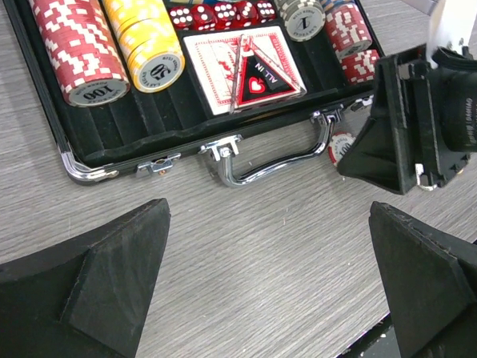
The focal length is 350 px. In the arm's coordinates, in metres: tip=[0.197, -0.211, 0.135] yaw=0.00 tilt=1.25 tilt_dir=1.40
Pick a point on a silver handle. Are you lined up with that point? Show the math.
Silver handle: at (223, 150)
Where the gripper would land if lowered straight down: (195, 242)
Offset right in the image: about 0.007 m
Offset up in the image: about 0.060 m
Image right, in the arm's axes = (cos(yaw), sin(yaw)) = (cos(0.00), sin(0.00)) = (1.000, 0.000)
Image up, in the arm's axes = (-sin(yaw), cos(yaw)) = (0.000, 1.000)
Move = offset right * image right + offset up * image up = 0.007 * (1.000, 0.000) + 0.060 * (0.000, 1.000) = (0.007, 0.060) m
New position = tip + move = (0.197, -0.211) + (0.007, 0.060) = (0.204, -0.151) m
Length of the move = sqrt(0.007^2 + 0.060^2) = 0.060 m
Lined up (within 0.02 m)? 0.060 >= 0.02, so no
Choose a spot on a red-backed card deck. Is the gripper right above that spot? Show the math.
Red-backed card deck: at (242, 59)
Where the gripper would land if lowered straight down: (195, 242)
Offset right in the image: about 0.018 m
Offset up in the image: about 0.138 m
Image right, in the arm's axes = (cos(yaw), sin(yaw)) = (cos(0.00), sin(0.00)) = (1.000, 0.000)
Image up, in the arm's axes = (-sin(yaw), cos(yaw)) = (0.000, 1.000)
Move = offset right * image right + offset up * image up = 0.018 * (1.000, 0.000) + 0.138 * (0.000, 1.000) = (0.018, 0.138) m
New position = tip + move = (0.197, -0.211) + (0.018, 0.138) = (0.215, -0.073) m
Length of the move = sqrt(0.018^2 + 0.138^2) = 0.139 m
Lined up (within 0.02 m)? 0.139 >= 0.02, so no
